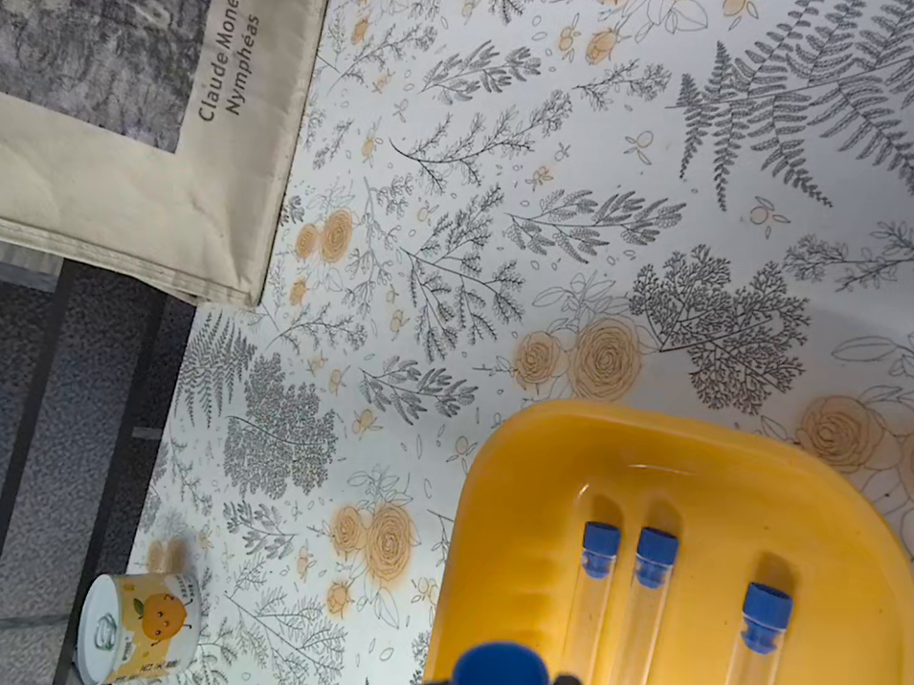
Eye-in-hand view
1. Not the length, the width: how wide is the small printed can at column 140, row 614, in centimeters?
roughly 8.6 centimeters
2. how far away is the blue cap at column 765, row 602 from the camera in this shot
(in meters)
roughly 0.227 meters
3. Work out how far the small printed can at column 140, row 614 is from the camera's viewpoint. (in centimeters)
roughly 48.0 centimeters
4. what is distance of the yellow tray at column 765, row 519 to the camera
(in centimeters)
roughly 24.5 centimeters
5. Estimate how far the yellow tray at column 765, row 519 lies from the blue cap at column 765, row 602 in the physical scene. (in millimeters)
roughly 30 millimeters
